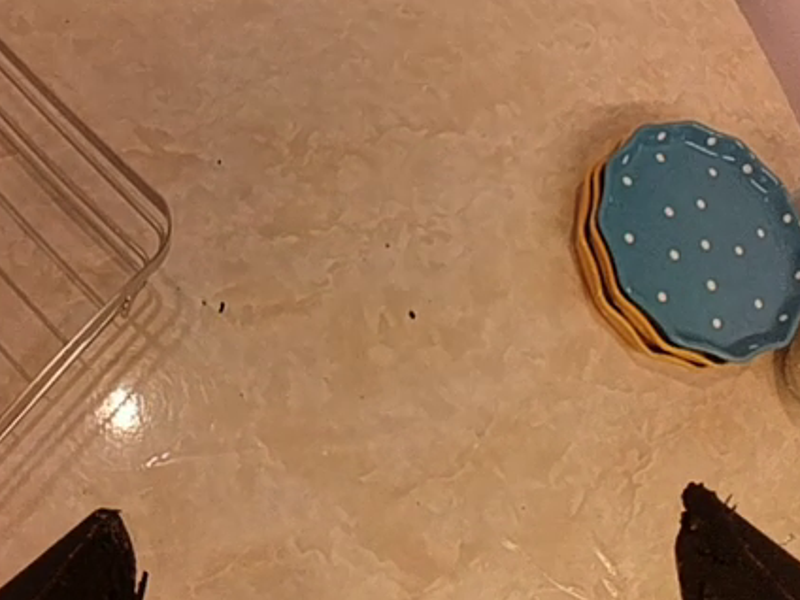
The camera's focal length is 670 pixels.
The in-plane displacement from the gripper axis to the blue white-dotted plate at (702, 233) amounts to 23.3cm to the right and 13.1cm down.
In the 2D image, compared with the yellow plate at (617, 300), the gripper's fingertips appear lower.
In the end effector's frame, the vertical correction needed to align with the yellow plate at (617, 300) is 15.6cm down.
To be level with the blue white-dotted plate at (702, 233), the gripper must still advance 35.4cm.
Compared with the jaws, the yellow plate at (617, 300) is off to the right.
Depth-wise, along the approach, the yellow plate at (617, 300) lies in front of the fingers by 30.4cm.
